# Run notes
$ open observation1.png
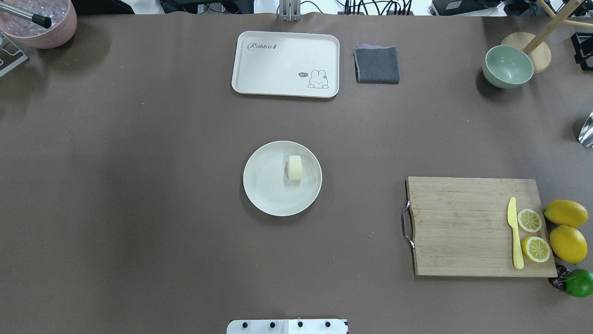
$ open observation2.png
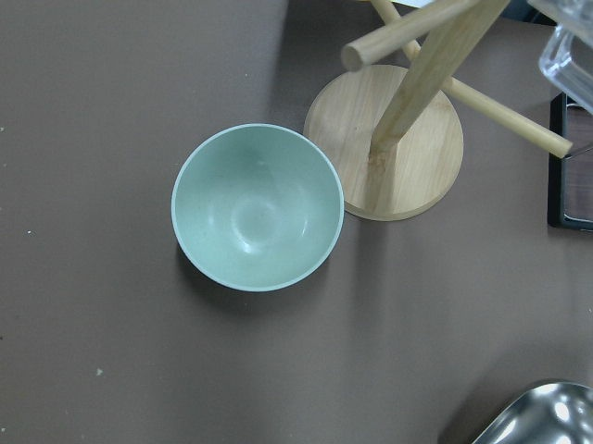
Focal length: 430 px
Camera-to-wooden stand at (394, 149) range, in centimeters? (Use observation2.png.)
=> Around 39.4 cm
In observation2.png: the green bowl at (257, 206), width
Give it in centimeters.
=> Around 13.4 cm
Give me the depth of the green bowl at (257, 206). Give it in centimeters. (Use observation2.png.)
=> Around 38.1 cm
